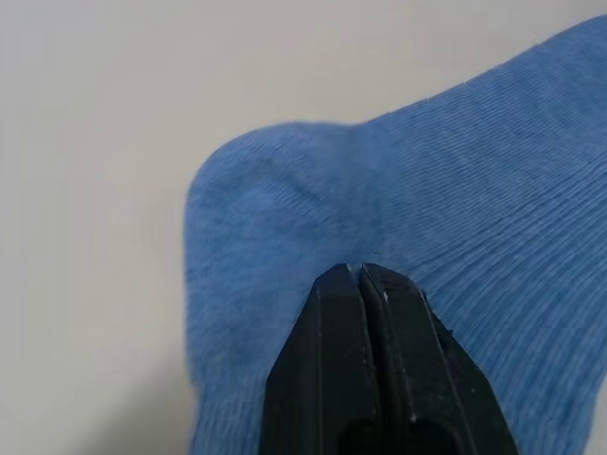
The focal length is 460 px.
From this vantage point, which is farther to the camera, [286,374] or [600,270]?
[600,270]

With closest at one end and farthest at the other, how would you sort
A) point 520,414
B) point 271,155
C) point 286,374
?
point 286,374
point 520,414
point 271,155

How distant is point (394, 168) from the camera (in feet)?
0.38

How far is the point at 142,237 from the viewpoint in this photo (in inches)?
3.96

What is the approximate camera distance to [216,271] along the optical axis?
0.311ft

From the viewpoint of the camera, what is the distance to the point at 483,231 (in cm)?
10.9

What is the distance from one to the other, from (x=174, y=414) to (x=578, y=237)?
0.10 meters

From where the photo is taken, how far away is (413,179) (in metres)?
0.11

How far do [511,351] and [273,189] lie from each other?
0.06 meters

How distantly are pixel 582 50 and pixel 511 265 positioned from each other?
0.295 feet

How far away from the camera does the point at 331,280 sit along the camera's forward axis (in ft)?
0.28

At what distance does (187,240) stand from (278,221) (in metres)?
0.02

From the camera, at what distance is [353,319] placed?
0.07 m

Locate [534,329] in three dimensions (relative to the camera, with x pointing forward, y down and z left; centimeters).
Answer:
(9.4, 2.2, -4.9)

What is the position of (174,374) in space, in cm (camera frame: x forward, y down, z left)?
(8.5, 2.7, 2.4)

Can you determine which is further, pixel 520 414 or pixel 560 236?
pixel 560 236

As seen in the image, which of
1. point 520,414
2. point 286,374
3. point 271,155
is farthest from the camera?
point 271,155

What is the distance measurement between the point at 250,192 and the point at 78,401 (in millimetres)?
53

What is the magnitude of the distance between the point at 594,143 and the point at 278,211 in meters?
0.10

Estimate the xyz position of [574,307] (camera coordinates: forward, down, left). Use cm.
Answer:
(9.8, 1.8, -5.9)

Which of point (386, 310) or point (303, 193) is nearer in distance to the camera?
point (386, 310)

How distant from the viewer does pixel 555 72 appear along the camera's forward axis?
0.14 m

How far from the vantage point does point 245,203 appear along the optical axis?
3.97 inches
